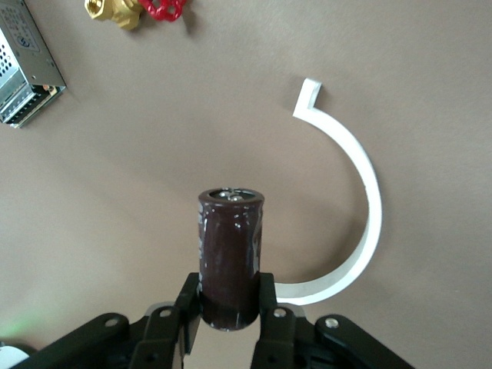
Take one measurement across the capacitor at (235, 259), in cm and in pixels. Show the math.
Actual size ~ 2.6 cm
Endpoints: (200, 259), (259, 259)
Apparent size = 259 - 200 = 59 px
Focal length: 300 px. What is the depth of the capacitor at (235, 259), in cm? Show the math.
Distance from the camera = focal length * actual size / apparent size = 300 * 2.6 / 59 = 13.2 cm
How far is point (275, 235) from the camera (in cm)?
25.9
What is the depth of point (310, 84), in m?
0.197
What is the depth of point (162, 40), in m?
0.253
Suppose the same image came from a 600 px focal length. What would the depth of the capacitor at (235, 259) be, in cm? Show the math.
Distance from the camera = focal length * actual size / apparent size = 600 * 2.6 / 59 = 26.4 cm
